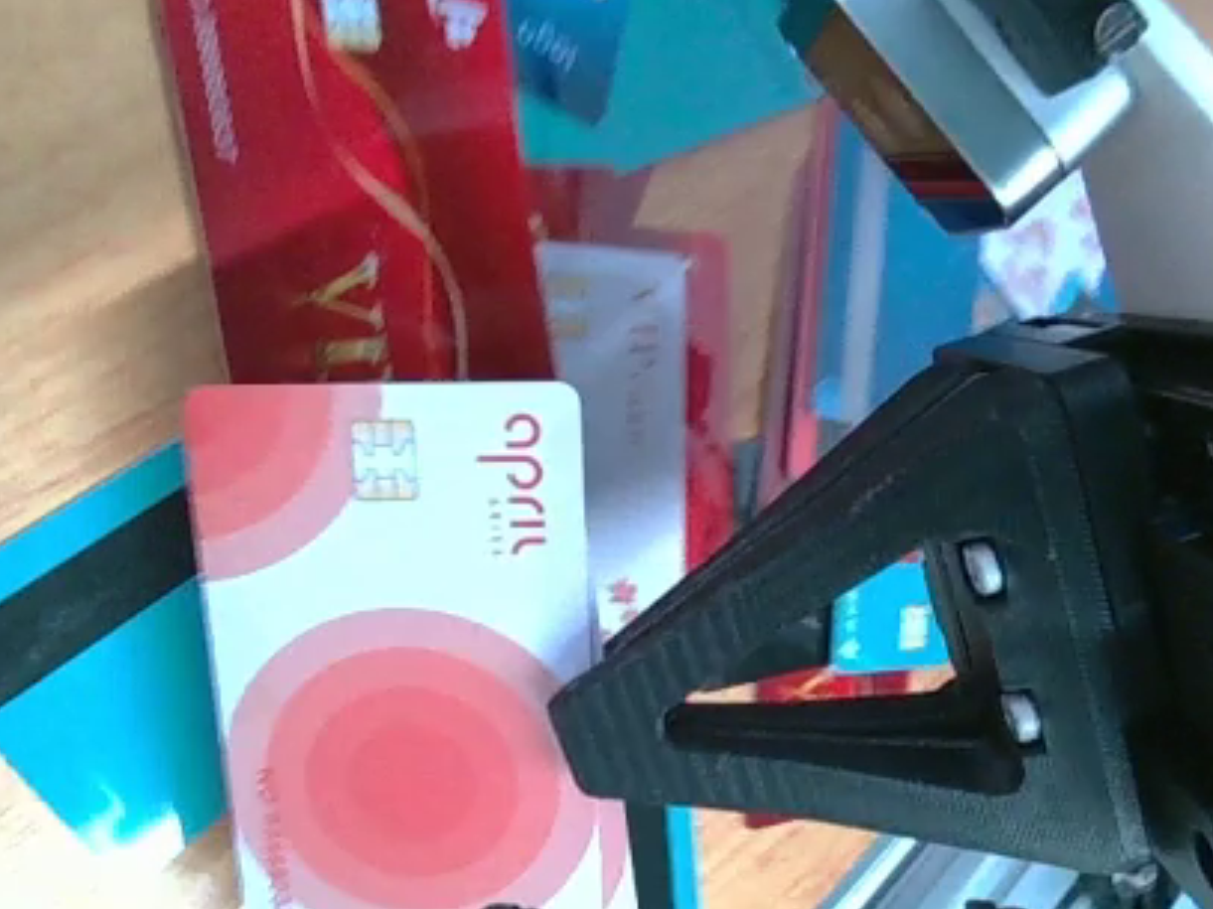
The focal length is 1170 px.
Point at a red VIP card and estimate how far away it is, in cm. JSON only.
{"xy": [335, 58], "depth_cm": 18.2}
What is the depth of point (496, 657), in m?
0.170
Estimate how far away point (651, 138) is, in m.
0.225
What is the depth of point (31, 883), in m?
0.170
